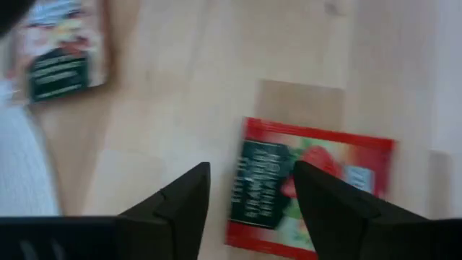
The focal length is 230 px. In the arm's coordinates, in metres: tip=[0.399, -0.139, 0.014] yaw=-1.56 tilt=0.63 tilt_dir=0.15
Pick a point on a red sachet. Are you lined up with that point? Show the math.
Red sachet: pixel (268, 185)
Where the gripper would land if lowered straight down: (254, 175)
Error right in the picture ~ 0.006 m
Error up in the picture ~ -0.005 m
Picture right, in the arm's axes = (cos(yaw), sin(yaw)) = (cos(-1.56), sin(-1.56)) = (0.011, -1.000)
Picture up, in the arm's axes = (-sin(yaw), cos(yaw)) = (1.000, 0.011)
Move = error right * picture right + error up * picture up = 0.006 * (0.011, -1.000) + (-0.005) * (1.000, 0.011) = (-0.005, -0.006) m
Goal = tip + move = (0.399, -0.139) + (-0.005, -0.006) = (0.394, -0.145) m
Distance to move = sqrt((-0.005)**2 + (-0.006)**2) = 0.008 m
Lined up (within 0.02 m)? 0.008 < 0.02, so yes
